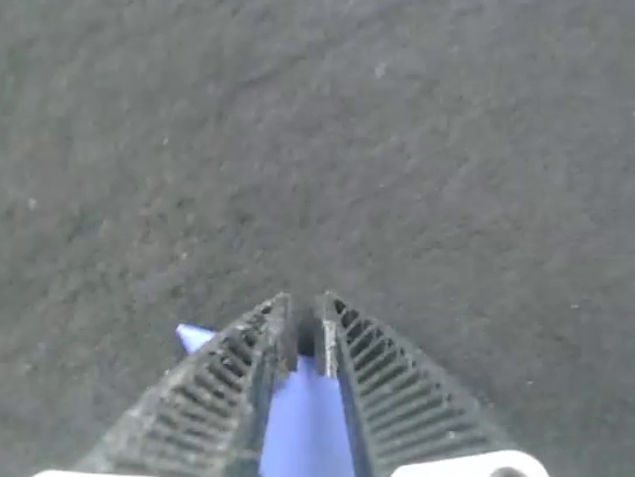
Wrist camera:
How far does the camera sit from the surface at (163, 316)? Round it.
roughly 14 cm
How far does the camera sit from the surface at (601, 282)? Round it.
roughly 16 cm
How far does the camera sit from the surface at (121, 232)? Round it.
roughly 14 cm
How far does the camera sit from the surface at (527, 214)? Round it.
roughly 16 cm
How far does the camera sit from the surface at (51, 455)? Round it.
roughly 13 cm
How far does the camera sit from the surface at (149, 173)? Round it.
roughly 14 cm
